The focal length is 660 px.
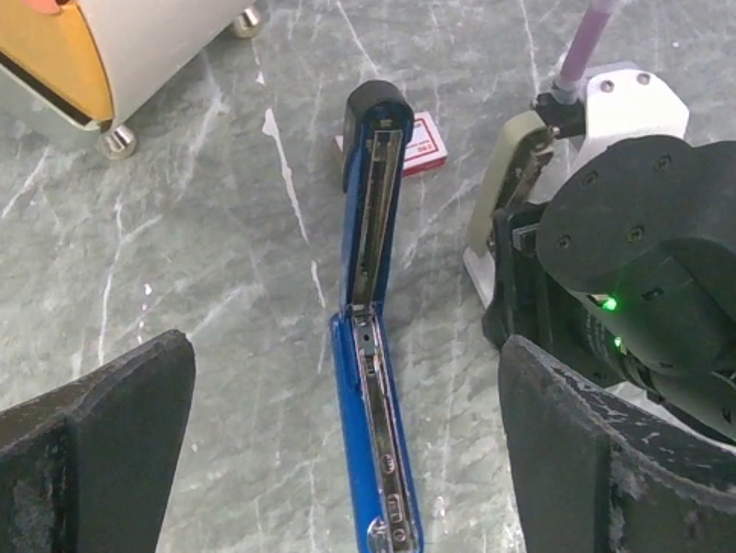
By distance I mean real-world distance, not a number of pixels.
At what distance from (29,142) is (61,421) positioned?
0.377 m

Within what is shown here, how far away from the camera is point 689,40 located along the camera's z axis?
0.529 metres

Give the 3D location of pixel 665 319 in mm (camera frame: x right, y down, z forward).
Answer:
(90, 13, 196)

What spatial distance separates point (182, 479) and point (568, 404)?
1.018 ft

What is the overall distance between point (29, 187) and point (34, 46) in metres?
0.136

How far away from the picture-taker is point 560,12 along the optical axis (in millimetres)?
514

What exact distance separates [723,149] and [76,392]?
0.176m

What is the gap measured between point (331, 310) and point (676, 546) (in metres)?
0.348

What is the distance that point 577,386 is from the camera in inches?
4.27

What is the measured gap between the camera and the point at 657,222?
186 mm

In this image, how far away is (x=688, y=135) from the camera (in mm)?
497

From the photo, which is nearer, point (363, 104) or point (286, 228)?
point (363, 104)

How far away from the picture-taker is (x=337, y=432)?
1.269ft

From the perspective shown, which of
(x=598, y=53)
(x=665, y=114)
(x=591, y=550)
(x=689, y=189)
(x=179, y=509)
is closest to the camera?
(x=591, y=550)

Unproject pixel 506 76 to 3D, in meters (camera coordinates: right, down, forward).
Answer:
(0.103, -0.149, 0.486)

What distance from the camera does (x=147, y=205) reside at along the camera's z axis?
0.410 m

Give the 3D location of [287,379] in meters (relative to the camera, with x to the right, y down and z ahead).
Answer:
(-0.048, 0.061, 0.392)

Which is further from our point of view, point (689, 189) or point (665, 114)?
point (665, 114)

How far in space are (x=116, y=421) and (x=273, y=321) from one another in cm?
29.7

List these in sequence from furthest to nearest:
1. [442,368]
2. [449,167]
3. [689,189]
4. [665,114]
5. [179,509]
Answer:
[449,167] → [442,368] → [179,509] → [665,114] → [689,189]

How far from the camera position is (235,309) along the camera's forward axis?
1.311 ft

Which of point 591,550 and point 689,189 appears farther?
point 689,189

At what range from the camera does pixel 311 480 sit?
0.376m
